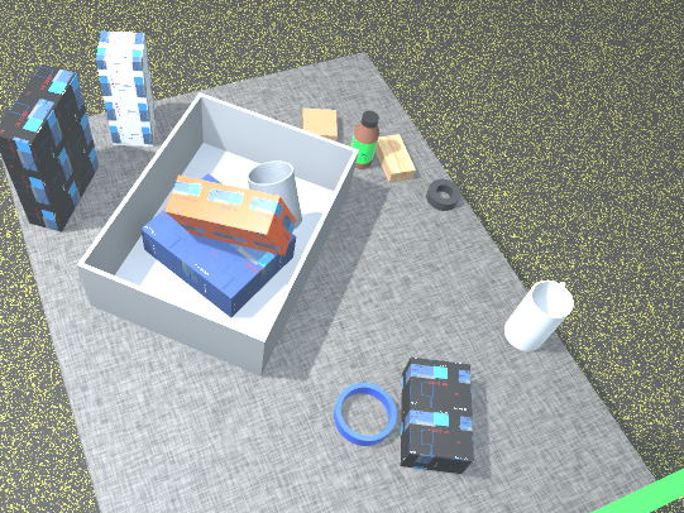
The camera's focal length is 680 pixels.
Measure the straight-line distance from the block at column 395, row 158 to the spot at column 199, row 145. -> 0.37 m
Estimate the true distance between the bottle at column 366, row 139 and the box at column 232, row 215. -> 0.36 m
The bottle at column 366, row 139 vs the mug at column 535, row 324: how much deeper into the scene is the first? -> 0.17 m
Estimate the camera's range to the spot at column 229, row 182. -> 1.25 m
Checking: how far is the box at column 232, row 215 from my camera right now? -> 0.99 m
